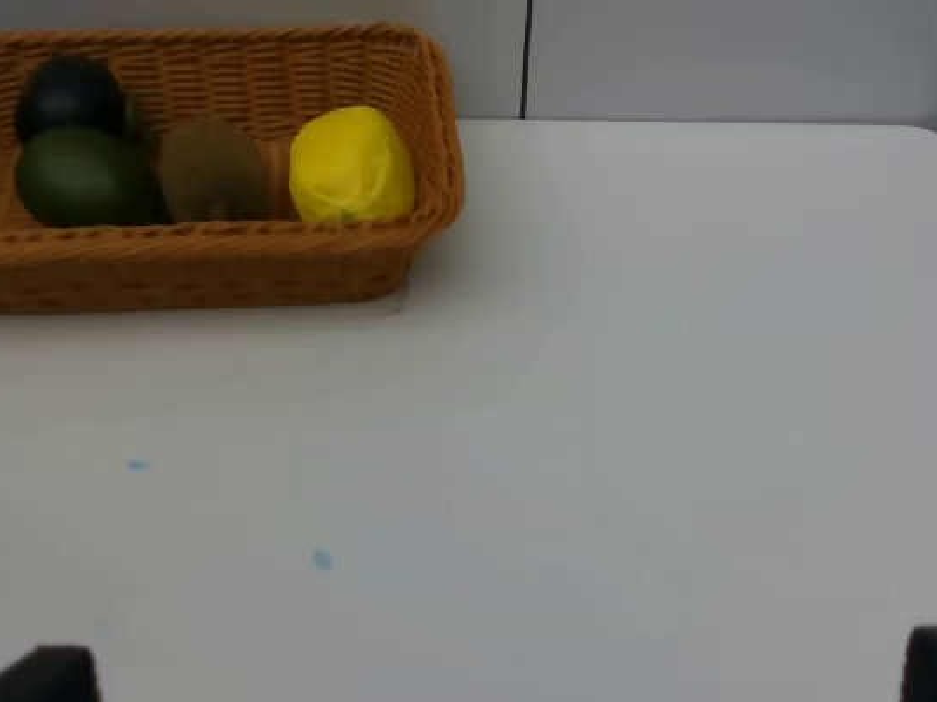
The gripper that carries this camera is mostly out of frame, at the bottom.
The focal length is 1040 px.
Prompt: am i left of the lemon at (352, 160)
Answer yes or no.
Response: No.

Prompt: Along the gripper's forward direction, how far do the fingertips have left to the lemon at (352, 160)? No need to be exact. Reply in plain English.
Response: Along the gripper's pointing direction, the lemon at (352, 160) lies ahead of the fingertips by 15 inches.

